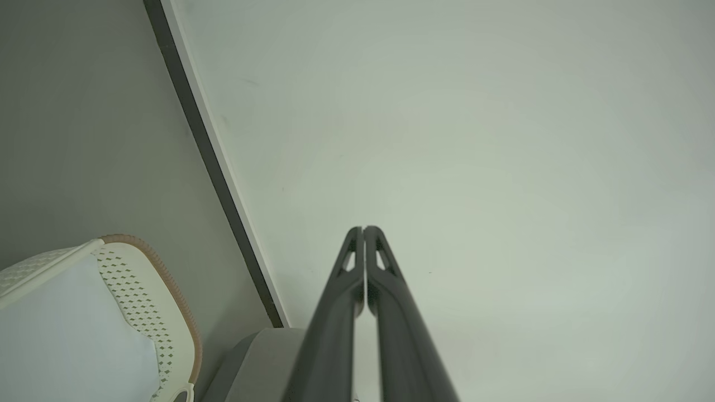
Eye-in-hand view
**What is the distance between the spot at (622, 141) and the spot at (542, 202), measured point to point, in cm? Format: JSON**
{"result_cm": 22.4}

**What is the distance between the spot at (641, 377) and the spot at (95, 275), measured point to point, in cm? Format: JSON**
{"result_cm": 177.5}

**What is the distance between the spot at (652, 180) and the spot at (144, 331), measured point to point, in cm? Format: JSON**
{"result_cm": 118.3}

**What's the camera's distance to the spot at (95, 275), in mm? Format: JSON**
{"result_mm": 402}

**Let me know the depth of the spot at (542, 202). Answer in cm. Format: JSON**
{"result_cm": 72.3}

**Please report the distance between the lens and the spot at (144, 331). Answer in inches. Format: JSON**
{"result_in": 18.3}

